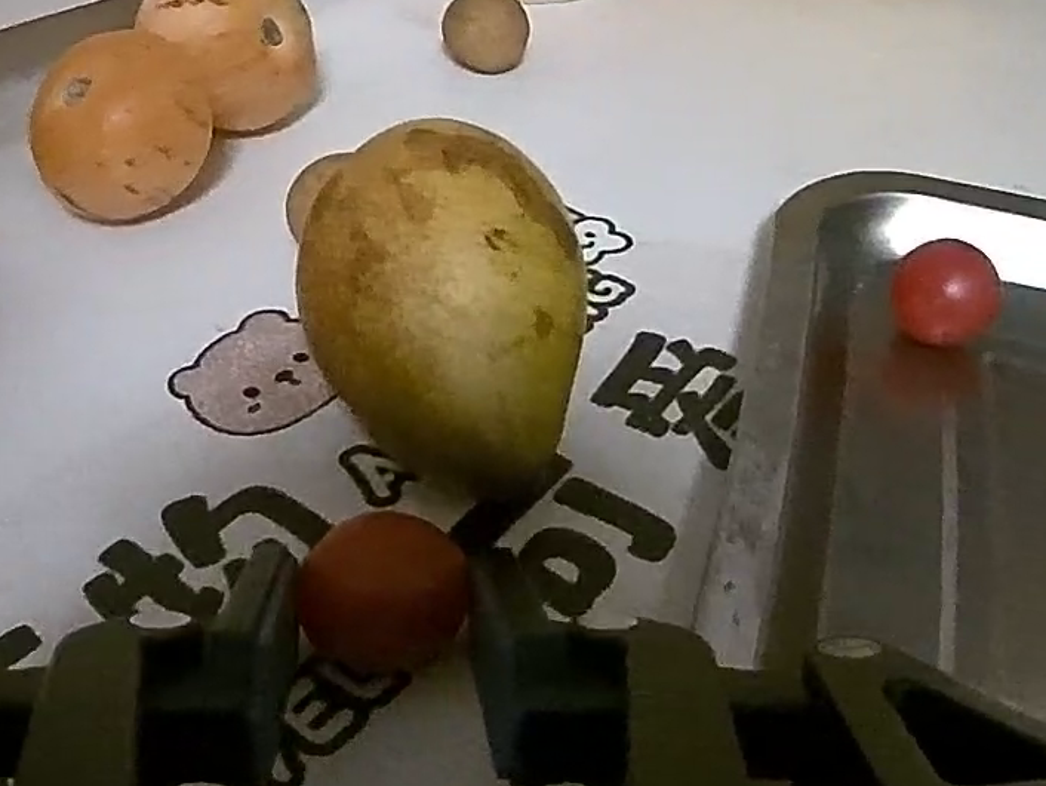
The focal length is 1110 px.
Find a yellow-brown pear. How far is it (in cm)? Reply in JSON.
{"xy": [440, 269], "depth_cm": 17.9}
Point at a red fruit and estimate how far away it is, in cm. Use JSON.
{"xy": [943, 288], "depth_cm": 21.5}
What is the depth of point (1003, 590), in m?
0.169
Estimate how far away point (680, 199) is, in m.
0.279
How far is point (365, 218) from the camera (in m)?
0.187
